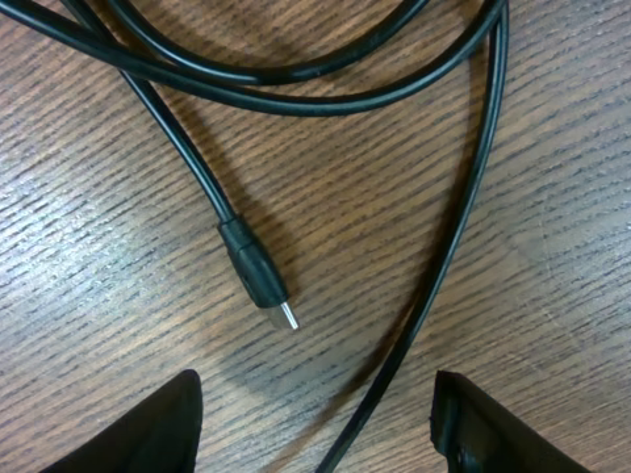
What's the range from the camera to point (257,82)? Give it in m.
0.086

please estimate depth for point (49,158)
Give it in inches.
3.7

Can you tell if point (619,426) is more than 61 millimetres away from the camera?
yep

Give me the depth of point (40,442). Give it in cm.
11.4

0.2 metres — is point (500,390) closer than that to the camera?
yep

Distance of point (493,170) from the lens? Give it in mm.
94

